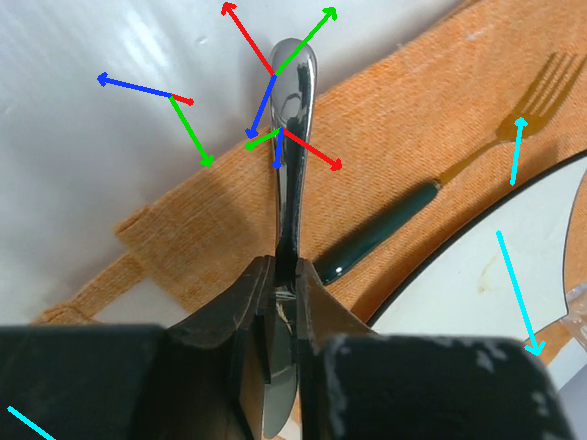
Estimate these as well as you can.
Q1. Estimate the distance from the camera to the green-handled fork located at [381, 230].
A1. About 0.193 m.

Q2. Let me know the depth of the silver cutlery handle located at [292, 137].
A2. About 0.120 m.

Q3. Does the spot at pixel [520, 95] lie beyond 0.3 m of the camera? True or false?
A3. False.

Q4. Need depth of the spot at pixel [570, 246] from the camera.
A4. About 0.323 m.

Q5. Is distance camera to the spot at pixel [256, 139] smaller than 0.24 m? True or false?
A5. True.

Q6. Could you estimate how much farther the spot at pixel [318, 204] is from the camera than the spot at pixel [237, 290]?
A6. About 0.065 m.

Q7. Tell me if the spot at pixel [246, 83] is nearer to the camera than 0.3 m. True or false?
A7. True.

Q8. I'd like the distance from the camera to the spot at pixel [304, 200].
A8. About 0.160 m.

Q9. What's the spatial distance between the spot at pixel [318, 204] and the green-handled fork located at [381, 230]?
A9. About 0.045 m.

